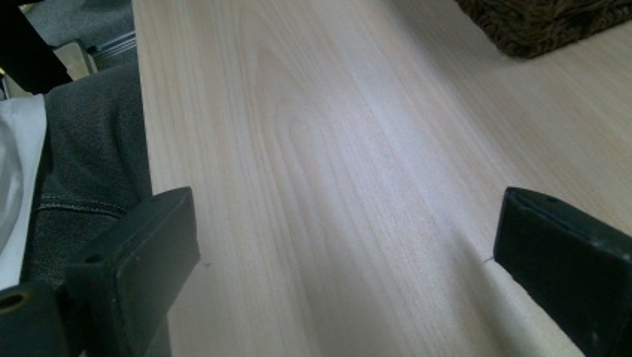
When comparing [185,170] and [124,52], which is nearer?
[185,170]

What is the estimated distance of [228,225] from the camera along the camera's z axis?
0.447 feet

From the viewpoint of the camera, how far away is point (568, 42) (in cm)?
14.5

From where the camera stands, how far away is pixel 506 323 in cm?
10.4

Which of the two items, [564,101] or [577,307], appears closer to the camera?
[577,307]

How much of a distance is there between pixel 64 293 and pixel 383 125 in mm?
123

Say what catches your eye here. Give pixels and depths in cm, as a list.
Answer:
- basket (544, 23): 13.0 cm

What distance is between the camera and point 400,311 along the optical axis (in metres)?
0.11

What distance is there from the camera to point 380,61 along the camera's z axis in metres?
0.16

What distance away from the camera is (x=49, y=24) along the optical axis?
3.873ft

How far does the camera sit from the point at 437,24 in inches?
6.49

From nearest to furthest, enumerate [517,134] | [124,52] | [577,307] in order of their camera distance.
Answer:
[577,307] → [517,134] → [124,52]

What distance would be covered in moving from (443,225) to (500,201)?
0.02 metres

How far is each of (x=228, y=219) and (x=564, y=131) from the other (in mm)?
141

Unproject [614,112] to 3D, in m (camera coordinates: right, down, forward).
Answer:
(0.120, -0.026, 0.129)

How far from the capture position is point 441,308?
109 millimetres

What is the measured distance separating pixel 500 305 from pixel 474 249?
0.064 ft

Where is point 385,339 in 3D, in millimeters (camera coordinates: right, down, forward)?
(23, 54, 108)
